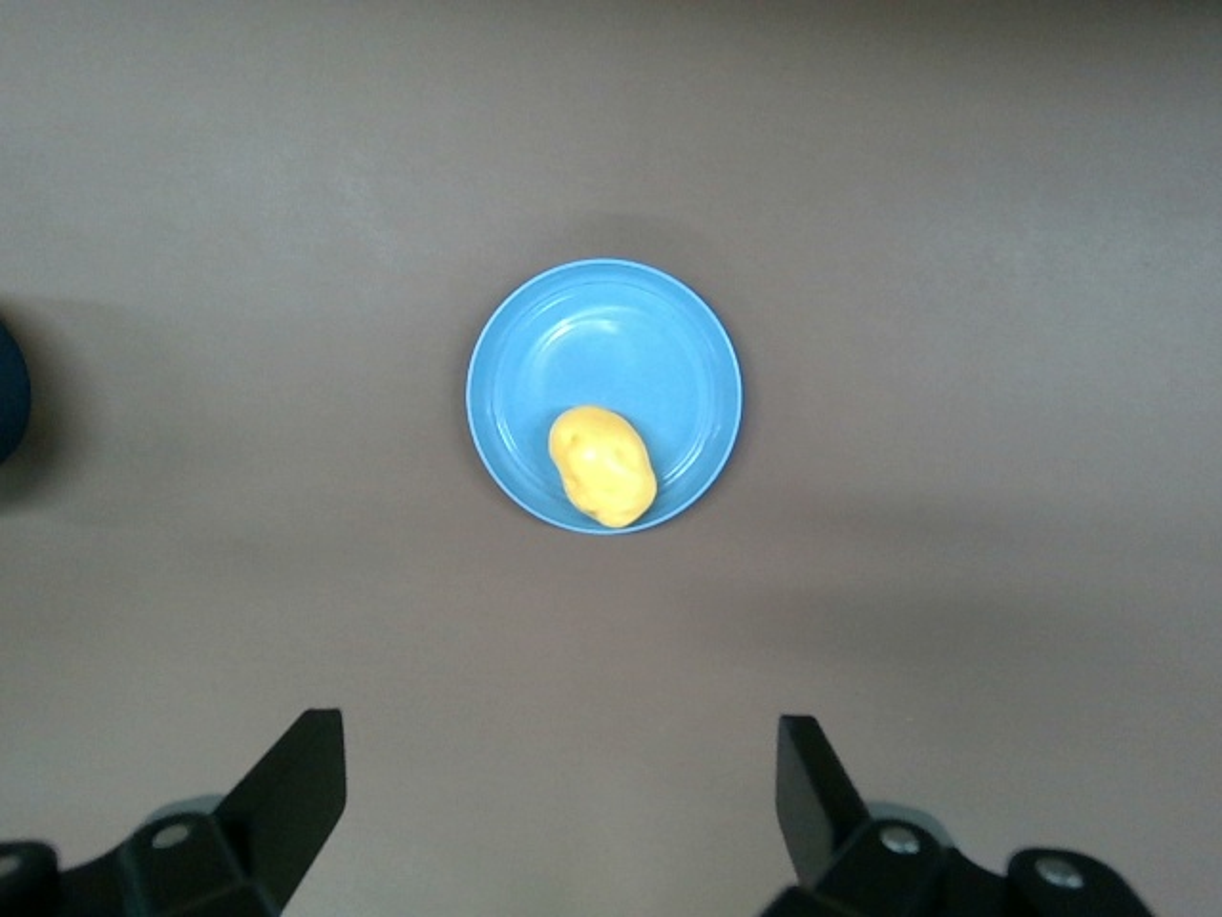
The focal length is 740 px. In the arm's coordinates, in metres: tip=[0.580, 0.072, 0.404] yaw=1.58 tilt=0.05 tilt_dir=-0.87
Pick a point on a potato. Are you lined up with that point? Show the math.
Potato: pixel (602, 465)
Going straight down, the gripper lands at: (616, 468)
Gap right in the image ≈ -0.010 m
Gap up in the image ≈ 0.003 m
Image right, in the arm's axes = (cos(yaw), sin(yaw)) = (cos(1.58), sin(1.58)) = (-0.009, 1.000)
Image up, in the arm's axes = (-sin(yaw), cos(yaw)) = (-1.000, -0.009)
Move = gap right × image right + gap up × image up = -0.010 × (-0.009, 1.000) + 0.003 × (-1.000, -0.009) = (-0.003, -0.010) m
Target = tip + move = (0.580, 0.072) + (-0.003, -0.010) = (0.577, 0.062) m
Distance to move = √((-0.003)² + (-0.010)²) = 0.010 m
Lined up (within 0.02 m)? 0.010 < 0.02, so yes
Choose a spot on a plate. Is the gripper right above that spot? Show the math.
Plate: pixel (611, 335)
Going straight down, the gripper lands at: (616, 468)
Gap right in the image ≈ -0.003 m
Gap up in the image ≈ 0.094 m
Image right, in the arm's axes = (cos(yaw), sin(yaw)) = (cos(1.58), sin(1.58)) = (-0.009, 1.000)
Image up, in the arm's axes = (-sin(yaw), cos(yaw)) = (-1.000, -0.009)
Move = gap right × image right + gap up × image up = -0.003 × (-0.009, 1.000) + 0.094 × (-1.000, -0.009) = (-0.094, -0.004) m
Target = tip + move = (0.580, 0.072) + (-0.094, -0.004) = (0.486, 0.068) m
Distance to move = √((-0.094)² + (-0.004)²) = 0.094 m
Lined up (within 0.02 m)? 0.094 ≥ 0.02, so no
